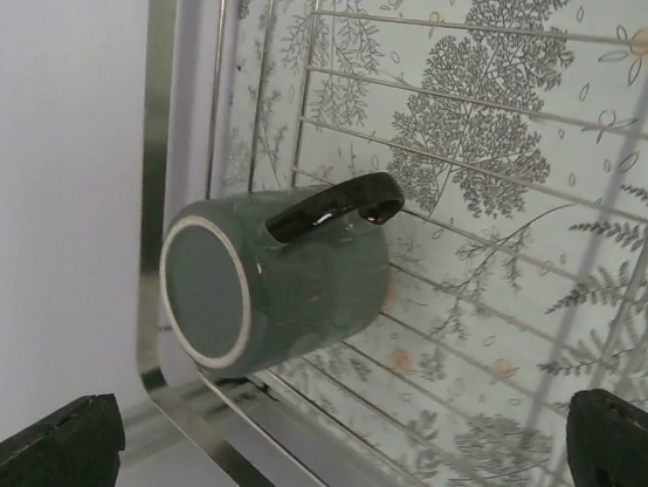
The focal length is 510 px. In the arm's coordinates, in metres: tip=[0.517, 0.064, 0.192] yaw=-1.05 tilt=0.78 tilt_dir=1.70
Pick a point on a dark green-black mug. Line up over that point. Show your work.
Dark green-black mug: pixel (273, 254)
Where the gripper would land: (612, 263)
Offset right in the image ≈ -0.105 m
Offset up in the image ≈ 0.007 m
Image right, in the arm's axes = (cos(yaw), sin(yaw)) = (cos(-1.05), sin(-1.05)) = (0.498, -0.867)
Image up, in the arm's axes = (-sin(yaw), cos(yaw)) = (0.867, 0.498)
Move = offset right * image right + offset up * image up = -0.105 * (0.498, -0.867) + 0.007 * (0.867, 0.498) = (-0.046, 0.095) m
Target = tip + move = (0.517, 0.064) + (-0.046, 0.095) = (0.471, 0.159) m
Length of the move = sqrt((-0.046)^2 + 0.095^2) = 0.106 m
Lined up before moving (within 0.02 m)? 0.106 >= 0.02, so no
